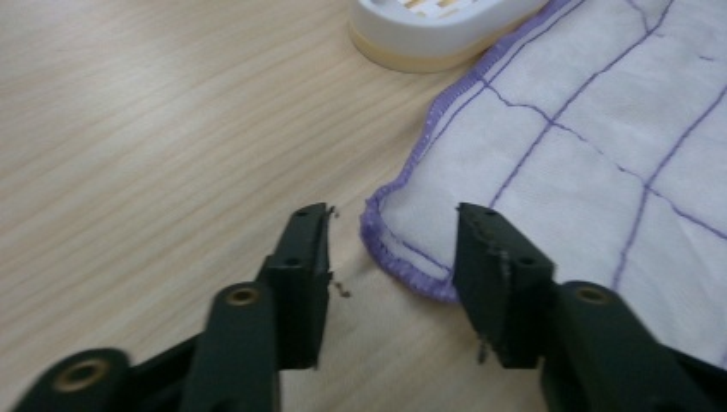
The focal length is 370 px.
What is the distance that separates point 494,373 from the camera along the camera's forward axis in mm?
116

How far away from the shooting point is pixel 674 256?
0.435 ft

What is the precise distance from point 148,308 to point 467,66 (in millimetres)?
170

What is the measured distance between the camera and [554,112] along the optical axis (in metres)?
0.165

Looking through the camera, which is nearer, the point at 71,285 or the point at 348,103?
the point at 71,285

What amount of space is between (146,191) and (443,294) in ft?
0.400

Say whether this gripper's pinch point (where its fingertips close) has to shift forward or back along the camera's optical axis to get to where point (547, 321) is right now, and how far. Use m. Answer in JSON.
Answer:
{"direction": "back", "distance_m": 0.043}

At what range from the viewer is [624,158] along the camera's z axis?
15.3 centimetres

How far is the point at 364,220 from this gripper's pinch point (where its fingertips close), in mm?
26

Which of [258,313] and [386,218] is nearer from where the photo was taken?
[258,313]

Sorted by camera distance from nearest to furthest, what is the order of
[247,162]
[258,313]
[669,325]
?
[258,313] → [669,325] → [247,162]

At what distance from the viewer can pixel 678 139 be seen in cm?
15.7

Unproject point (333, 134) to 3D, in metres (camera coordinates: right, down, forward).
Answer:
(-0.013, -0.031, 0.161)

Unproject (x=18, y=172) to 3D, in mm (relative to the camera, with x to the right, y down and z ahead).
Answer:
(-144, -14, 154)

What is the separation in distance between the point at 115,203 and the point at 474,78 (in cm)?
16.4

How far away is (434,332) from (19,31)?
0.844ft

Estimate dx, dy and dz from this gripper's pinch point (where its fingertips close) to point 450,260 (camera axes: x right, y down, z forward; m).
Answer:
(0.021, 0.012, 0.019)

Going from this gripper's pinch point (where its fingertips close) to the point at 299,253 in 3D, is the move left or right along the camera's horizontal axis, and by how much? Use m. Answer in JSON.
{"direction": "left", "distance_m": 0.023}

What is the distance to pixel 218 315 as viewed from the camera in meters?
0.064

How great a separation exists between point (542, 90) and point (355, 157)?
94 mm

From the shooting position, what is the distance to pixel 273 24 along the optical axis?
19.7 centimetres

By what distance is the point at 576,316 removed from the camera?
61 mm

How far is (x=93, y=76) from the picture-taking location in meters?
0.180

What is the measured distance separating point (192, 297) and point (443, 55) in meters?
0.146

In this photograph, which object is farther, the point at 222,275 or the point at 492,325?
the point at 222,275

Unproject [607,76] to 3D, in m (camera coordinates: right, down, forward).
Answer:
(0.116, -0.062, 0.175)

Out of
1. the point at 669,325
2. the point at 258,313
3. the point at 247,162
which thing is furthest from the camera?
the point at 247,162
